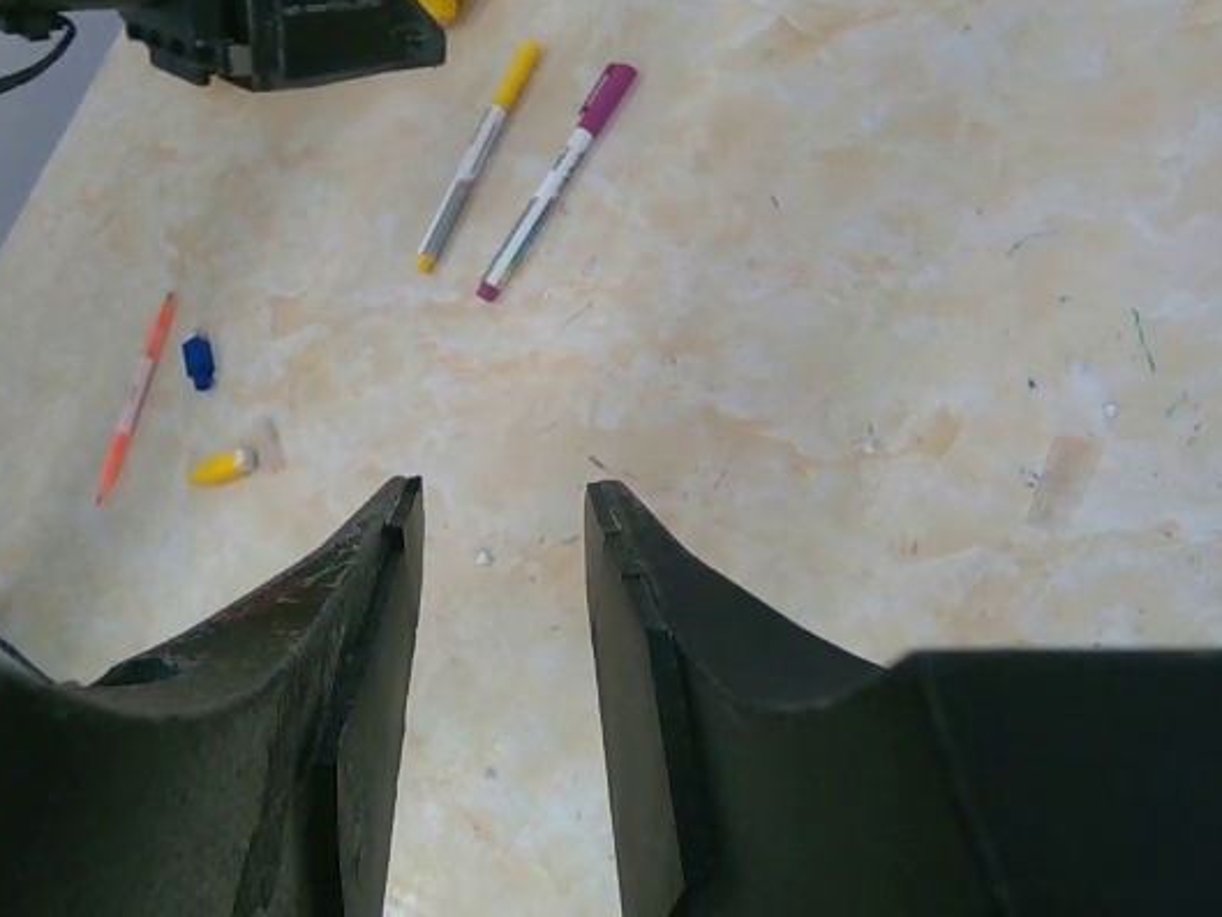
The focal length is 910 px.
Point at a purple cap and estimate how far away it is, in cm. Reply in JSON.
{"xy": [617, 75], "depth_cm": 45.9}
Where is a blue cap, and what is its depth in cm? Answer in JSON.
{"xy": [197, 349], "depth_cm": 53.2}
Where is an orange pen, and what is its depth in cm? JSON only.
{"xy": [167, 310], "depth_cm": 57.2}
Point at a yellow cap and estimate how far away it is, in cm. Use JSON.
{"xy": [525, 56], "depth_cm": 49.5}
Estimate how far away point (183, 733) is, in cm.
4.3
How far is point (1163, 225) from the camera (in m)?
0.330
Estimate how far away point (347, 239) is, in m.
0.521
